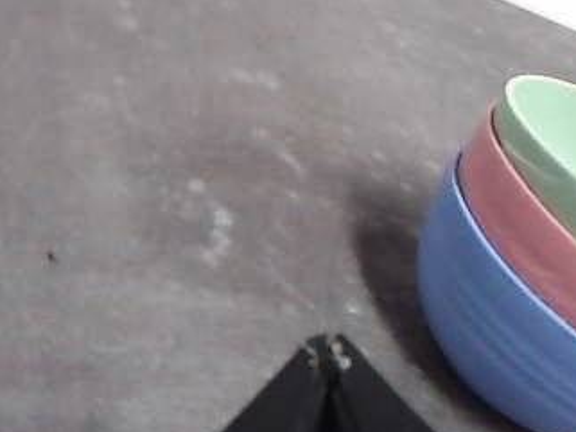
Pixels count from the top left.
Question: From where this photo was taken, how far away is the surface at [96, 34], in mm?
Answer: 427 millimetres

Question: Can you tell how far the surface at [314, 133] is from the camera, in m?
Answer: 0.459 metres

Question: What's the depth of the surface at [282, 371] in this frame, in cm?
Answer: 11.7 centimetres

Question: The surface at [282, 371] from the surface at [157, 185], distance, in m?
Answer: 0.246 metres

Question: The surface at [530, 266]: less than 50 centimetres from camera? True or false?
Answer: true

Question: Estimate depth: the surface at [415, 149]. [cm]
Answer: 50.6 centimetres

